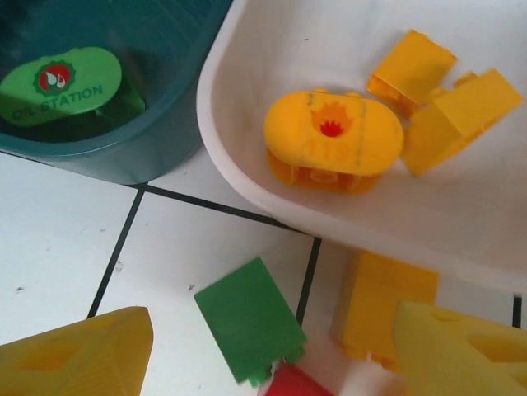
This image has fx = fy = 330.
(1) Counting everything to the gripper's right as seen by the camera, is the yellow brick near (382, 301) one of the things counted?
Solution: Yes.
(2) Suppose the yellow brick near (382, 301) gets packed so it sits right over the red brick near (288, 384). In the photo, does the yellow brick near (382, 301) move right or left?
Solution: Left.
